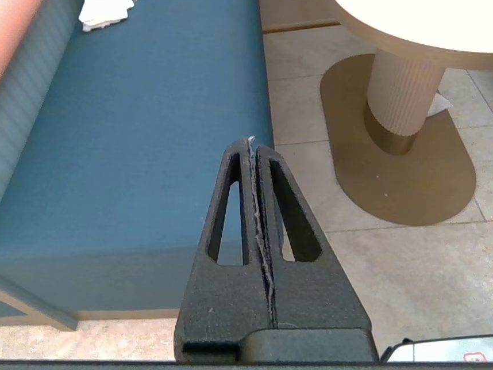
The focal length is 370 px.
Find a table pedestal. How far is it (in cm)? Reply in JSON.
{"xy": [402, 100], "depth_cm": 100.3}
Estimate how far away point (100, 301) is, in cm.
80.5
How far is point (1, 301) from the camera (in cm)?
80.4
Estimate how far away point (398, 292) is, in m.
0.919
